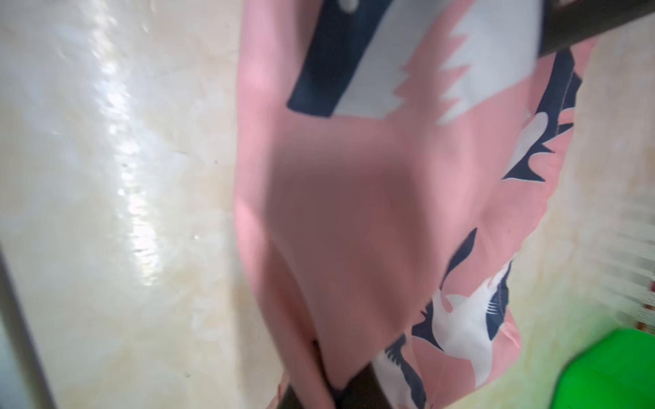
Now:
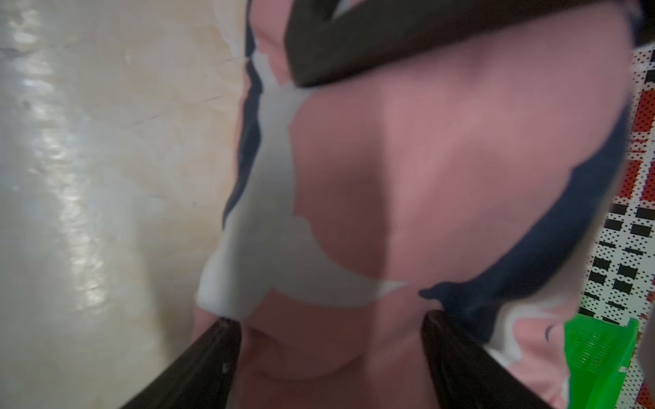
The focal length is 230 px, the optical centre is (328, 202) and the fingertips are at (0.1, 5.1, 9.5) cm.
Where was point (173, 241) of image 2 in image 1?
[196, 199]
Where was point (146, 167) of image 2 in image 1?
[170, 121]
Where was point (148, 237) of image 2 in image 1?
[173, 194]
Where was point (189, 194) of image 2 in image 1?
[211, 151]
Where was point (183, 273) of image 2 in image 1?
[205, 233]
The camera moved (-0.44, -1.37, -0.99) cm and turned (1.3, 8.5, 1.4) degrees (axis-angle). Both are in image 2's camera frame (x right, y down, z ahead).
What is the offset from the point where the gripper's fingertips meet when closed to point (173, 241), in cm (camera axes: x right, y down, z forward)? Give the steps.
Match in image 1: (196, 199)
Lens distortion: small, but non-square pixels can throw off triangulation
Depth ≈ 10.4 cm
Right of the camera ≈ -7.0 cm
Down from the camera ≈ 1.6 cm
Offset = (right, down, depth) − fingertips = (-7.0, 1.6, 10.4) − (0.1, 5.1, 9.5) = (-7.1, -3.5, 0.9) cm
Is that point where the fingertips would close? no
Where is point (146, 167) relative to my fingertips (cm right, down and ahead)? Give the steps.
Match in image 1: (170, 121)
Lens distortion: small
Corrected for the turn = (170, 121) rotated by (-1.3, -8.5, -1.4) degrees = (113, 122)
Disparity in y = 122 − 167 = -45 px
Pixels from centre = 122 − 202 = -80 px
Depth = (focal length × move down − pixels from centre × move ahead) / disparity = (230 × (-1.37) − (-80) × (-0.99)) / (-45) = (-315.1 − 79.2) / (-45) = -394.3 / (-45) = 8.8 cm
Right of the camera ≈ -7.0 cm
Down from the camera ≈ -1.2 cm
Offset = (right, down, depth) − fingertips = (-7.0, -1.2, 8.8) − (0.1, 5.1, 9.5) = (-7.1, -6.3, -0.7) cm
Is that point where the fingertips would close? no
